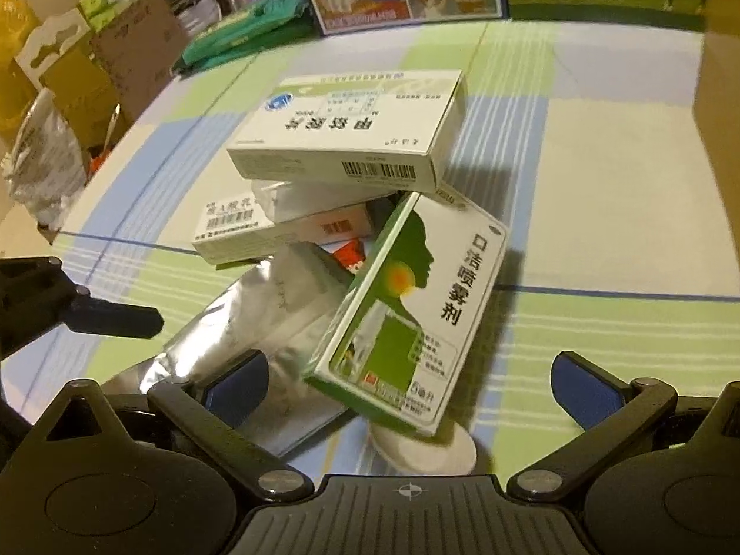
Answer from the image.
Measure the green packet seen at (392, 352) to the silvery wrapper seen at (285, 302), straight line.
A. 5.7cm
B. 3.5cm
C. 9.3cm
A
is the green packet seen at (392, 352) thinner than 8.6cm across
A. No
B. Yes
B
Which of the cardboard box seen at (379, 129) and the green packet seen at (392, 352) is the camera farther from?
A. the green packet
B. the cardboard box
B
